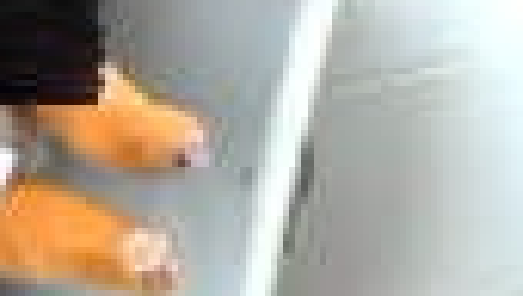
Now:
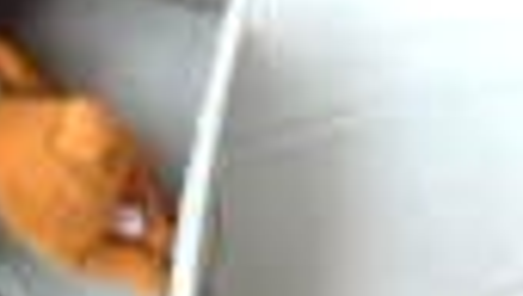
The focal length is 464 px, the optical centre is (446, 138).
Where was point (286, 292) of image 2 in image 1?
[360, 253]
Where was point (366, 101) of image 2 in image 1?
[459, 53]
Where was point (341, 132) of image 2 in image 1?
[432, 84]
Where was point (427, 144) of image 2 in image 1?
[520, 105]
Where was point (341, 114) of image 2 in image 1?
[433, 64]
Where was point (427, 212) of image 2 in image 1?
[516, 178]
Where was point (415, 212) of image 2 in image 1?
[503, 177]
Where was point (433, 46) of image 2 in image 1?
out of view
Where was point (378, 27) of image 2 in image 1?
out of view
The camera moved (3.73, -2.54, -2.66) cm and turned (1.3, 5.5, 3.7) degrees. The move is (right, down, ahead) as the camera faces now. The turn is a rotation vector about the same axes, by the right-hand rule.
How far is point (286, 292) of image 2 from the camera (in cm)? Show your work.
Same point in image 1: (360, 253)
Lens distortion: too large to triangulate
Depth by eye ≈ 32.8 cm
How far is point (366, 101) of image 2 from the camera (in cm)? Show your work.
Same point in image 1: (459, 53)
Lens distortion: small
Without the rotation = (459, 53) rotated by (-1.3, -5.5, -3.7) degrees = (409, 64)
Parallax in x = 409 − 366 = 43 px
Pixels from centre = 409 − 446 = -37 px
Depth = (focal length × move right − pixels from centre × move ahead) / parallax = (464 × 3.73 − (-37) × (-2.66)) / 43 = (1730.72 − 98.42) / 43 = 1632.3 / 43 = 38.0 cm
